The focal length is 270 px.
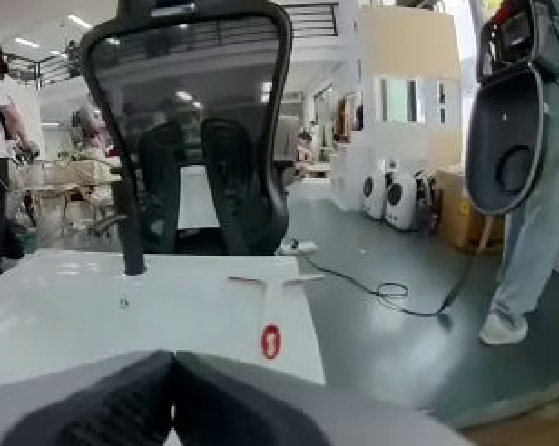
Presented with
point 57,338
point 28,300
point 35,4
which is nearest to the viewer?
point 57,338

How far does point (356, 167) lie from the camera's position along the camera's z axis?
2710mm

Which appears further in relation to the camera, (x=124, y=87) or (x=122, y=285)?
(x=124, y=87)

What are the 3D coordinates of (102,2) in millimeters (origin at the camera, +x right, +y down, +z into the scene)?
(-3333, -4851, 3986)

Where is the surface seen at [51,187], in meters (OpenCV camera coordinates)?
(-1.717, -0.279, 1.594)

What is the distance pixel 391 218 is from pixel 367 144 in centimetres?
84.5

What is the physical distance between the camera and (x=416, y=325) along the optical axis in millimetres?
1147

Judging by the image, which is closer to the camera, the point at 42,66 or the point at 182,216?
the point at 182,216

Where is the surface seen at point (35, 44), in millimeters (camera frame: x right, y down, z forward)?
(-5307, -4390, 3922)

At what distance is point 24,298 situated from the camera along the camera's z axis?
0.33m

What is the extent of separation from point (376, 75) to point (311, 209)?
142.7 cm

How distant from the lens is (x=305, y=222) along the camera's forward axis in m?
2.48

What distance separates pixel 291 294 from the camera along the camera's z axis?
420mm

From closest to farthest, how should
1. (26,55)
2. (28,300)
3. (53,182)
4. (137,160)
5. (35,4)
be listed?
(28,300)
(137,160)
(53,182)
(35,4)
(26,55)

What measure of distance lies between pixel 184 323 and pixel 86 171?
6.314 feet

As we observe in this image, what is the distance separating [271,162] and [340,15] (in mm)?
6189

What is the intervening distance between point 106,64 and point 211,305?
602mm

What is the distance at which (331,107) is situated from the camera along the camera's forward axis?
5935 mm

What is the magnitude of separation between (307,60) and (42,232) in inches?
228.43

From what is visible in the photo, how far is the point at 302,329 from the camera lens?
349 mm

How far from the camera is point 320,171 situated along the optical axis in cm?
464.6

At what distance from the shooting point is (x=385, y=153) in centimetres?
268.0

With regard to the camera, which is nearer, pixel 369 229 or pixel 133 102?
pixel 133 102
